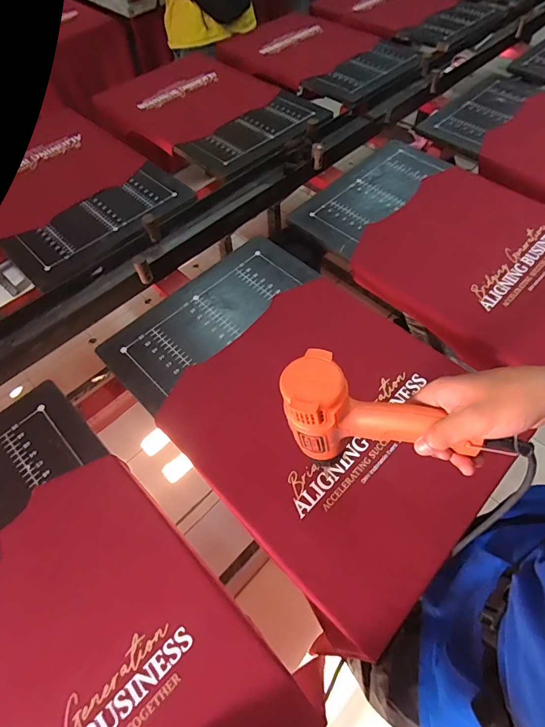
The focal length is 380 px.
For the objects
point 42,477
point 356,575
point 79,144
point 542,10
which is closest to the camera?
point 356,575

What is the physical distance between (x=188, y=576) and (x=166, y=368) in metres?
0.311

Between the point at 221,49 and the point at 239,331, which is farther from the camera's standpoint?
the point at 221,49

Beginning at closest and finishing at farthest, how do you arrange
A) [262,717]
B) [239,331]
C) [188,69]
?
[262,717]
[239,331]
[188,69]

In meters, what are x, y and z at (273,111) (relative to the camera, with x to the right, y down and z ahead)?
(0.002, -0.723, 1.081)

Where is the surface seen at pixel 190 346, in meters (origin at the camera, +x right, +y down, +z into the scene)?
(-0.143, -0.030, 0.654)

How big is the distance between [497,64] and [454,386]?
4.763 ft

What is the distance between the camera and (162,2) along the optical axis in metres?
1.425

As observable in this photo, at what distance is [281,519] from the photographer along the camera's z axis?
19.61 inches

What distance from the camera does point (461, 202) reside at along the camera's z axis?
2.718 feet

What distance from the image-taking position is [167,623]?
1.452 feet

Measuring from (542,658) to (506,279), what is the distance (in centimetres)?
63.7

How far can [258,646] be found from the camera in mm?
427

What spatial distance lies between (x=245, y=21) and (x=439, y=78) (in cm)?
100.2

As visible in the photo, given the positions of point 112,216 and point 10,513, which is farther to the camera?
point 112,216

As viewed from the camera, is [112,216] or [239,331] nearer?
[239,331]

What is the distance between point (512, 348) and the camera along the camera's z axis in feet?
2.038

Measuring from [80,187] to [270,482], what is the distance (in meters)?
0.903

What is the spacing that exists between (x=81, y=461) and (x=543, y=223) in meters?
0.991

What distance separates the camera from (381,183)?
87.8 centimetres

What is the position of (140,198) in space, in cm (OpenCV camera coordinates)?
(-30.2, -37.7, 86.2)

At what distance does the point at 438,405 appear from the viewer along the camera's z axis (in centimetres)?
34.4

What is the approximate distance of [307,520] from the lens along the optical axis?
0.499m
